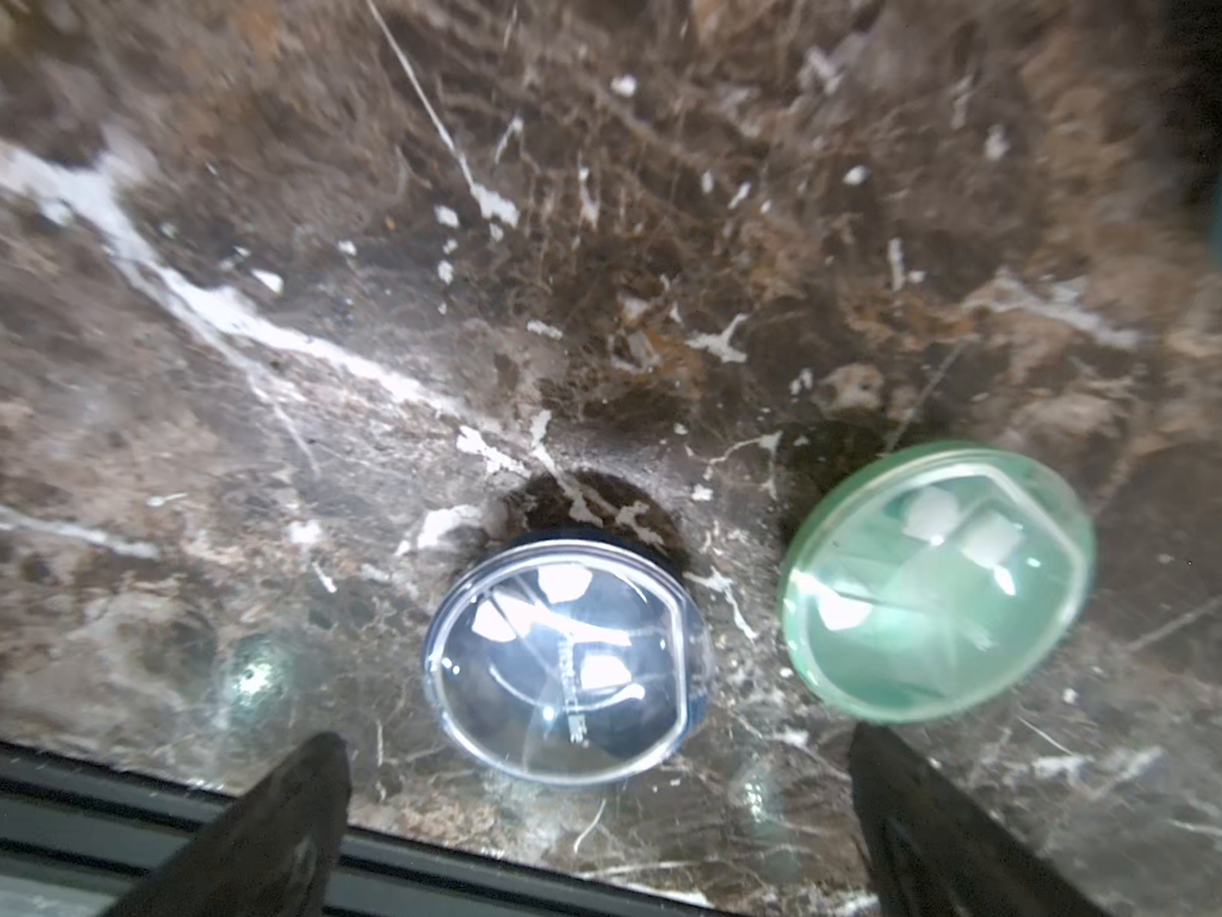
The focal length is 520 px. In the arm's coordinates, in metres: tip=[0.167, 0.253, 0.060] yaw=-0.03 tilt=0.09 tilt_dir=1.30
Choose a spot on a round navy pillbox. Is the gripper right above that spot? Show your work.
Round navy pillbox: at (566, 658)
Where the gripper would land: (600, 612)
Gap right in the image ≈ -0.009 m
Gap up in the image ≈ -0.014 m
Image right, in the arm's axes = (cos(yaw), sin(yaw)) = (cos(-0.03), sin(-0.03)) = (1.000, -0.030)
Image up, in the arm's axes = (-sin(yaw), cos(yaw)) = (0.030, 1.000)
Move = gap right * image right + gap up * image up = -0.009 * (1.000, -0.030) + (-0.014) * (0.030, 1.000) = (-0.009, -0.014) m
Target = tip + move = (0.167, 0.253) + (-0.009, -0.014) = (0.158, 0.239) m
Length of the move = sqrt((-0.009)^2 + (-0.014)^2) = 0.017 m
Lined up (within 0.02 m)? 0.017 < 0.02, so yes
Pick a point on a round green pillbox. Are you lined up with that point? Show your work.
Round green pillbox: at (937, 579)
Where the gripper would land: (600, 612)
Gap right in the image ≈ 0.090 m
Gap up in the image ≈ 0.005 m
Image right, in the arm's axes = (cos(yaw), sin(yaw)) = (cos(-0.03), sin(-0.03)) = (1.000, -0.030)
Image up, in the arm's axes = (-sin(yaw), cos(yaw)) = (0.030, 1.000)
Move = gap right * image right + gap up * image up = 0.090 * (1.000, -0.030) + 0.005 * (0.030, 1.000) = (0.090, 0.002) m
Target = tip + move = (0.167, 0.253) + (0.090, 0.002) = (0.257, 0.255) m
Length of the move = sqrt(0.090^2 + 0.002^2) = 0.090 m
Lined up (within 0.02 m)? 0.090 >= 0.02, so no
